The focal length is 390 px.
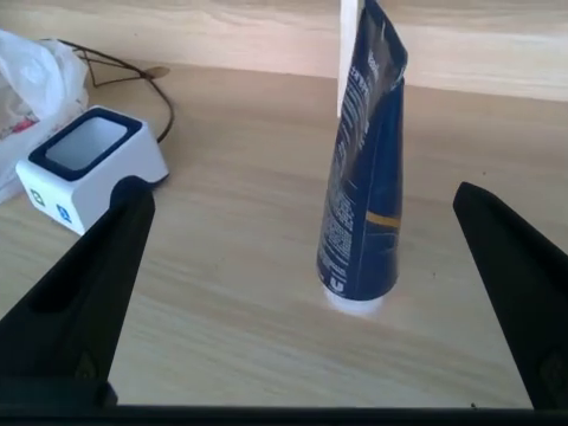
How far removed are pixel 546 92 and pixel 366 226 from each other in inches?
14.61

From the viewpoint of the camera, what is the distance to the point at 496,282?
10.1cm

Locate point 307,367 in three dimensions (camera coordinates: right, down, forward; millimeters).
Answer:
(15, 103, 258)

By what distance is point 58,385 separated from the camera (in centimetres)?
6.2

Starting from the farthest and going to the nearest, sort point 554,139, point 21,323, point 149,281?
point 554,139 → point 149,281 → point 21,323

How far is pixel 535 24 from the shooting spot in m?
0.398

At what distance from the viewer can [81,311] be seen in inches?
2.97

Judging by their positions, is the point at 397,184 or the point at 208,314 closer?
the point at 397,184

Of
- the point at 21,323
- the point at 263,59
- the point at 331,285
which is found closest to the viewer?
the point at 21,323

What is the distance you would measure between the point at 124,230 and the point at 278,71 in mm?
516

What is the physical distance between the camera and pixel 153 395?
0.838 ft

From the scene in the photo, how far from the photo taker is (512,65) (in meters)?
0.432

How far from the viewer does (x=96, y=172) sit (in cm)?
34.2

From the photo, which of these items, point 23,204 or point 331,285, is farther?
point 23,204

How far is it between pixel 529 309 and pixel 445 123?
1.246ft

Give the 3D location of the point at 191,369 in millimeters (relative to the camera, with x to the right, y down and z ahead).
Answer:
(-64, 108, 264)

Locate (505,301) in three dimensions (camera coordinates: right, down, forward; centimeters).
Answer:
(5.6, 2.2, 9.8)

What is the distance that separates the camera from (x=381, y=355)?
25.8cm

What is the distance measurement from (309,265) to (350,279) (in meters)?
0.084

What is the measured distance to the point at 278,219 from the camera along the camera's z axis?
352 mm

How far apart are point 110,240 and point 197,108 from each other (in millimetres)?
461

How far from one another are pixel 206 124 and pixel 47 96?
227 millimetres

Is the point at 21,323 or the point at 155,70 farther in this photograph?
the point at 155,70
